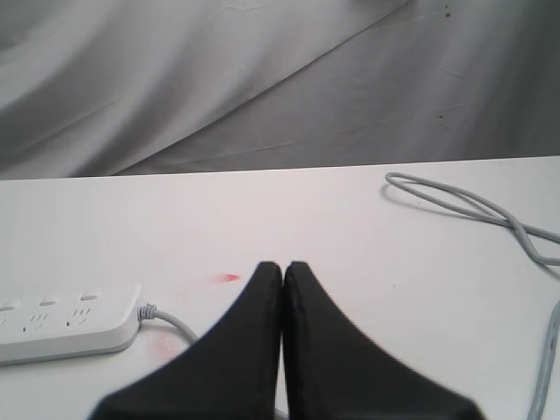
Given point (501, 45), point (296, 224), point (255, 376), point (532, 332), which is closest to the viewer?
point (255, 376)

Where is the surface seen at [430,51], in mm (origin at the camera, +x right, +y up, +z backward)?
(383, 404, -1133)

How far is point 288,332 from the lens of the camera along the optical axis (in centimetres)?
10.1

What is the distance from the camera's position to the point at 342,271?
47.9cm

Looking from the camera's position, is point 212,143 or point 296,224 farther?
point 212,143

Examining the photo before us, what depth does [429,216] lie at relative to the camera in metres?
0.552

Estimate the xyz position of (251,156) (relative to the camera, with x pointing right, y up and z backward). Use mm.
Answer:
(-83, 159, -1317)

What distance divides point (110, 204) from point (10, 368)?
330 millimetres

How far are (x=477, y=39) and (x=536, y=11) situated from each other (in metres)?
0.136

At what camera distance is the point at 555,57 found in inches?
42.82

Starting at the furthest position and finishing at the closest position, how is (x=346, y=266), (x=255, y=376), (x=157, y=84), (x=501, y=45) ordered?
1. (x=157, y=84)
2. (x=501, y=45)
3. (x=346, y=266)
4. (x=255, y=376)

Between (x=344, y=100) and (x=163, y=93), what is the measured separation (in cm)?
50.6

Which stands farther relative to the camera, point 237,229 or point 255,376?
point 237,229

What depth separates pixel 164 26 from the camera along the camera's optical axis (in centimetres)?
116.3

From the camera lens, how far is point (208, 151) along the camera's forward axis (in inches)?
52.37

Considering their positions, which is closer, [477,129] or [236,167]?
[477,129]

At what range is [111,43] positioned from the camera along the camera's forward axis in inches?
46.99

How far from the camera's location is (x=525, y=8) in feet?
3.452

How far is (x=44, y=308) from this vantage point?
1.453 ft

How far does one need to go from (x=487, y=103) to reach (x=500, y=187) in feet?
2.220

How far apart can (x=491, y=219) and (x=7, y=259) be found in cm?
61.2

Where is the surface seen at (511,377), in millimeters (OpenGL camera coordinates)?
(172, -125, -343)

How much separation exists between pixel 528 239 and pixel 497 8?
32.20 inches
